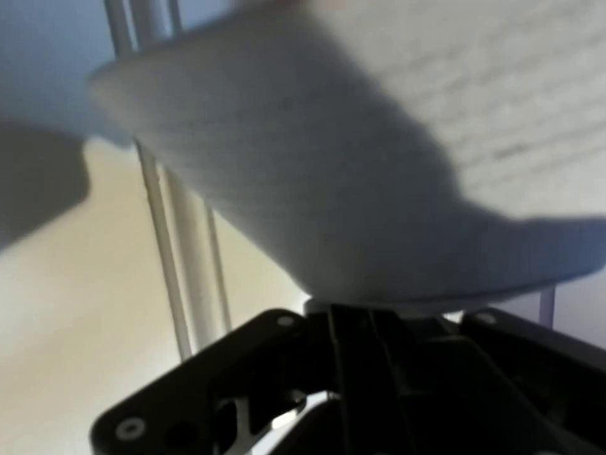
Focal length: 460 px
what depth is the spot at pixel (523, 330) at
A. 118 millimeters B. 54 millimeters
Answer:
A.
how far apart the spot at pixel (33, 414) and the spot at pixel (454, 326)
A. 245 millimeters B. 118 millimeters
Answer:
B.
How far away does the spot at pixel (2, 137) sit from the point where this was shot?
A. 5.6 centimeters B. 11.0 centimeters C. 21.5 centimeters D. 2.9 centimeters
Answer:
B.
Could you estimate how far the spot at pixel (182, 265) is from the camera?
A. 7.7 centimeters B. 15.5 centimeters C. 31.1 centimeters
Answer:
B.
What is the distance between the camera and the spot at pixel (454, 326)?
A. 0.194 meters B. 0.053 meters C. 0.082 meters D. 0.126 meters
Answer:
D.
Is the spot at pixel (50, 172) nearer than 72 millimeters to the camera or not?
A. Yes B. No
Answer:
B.
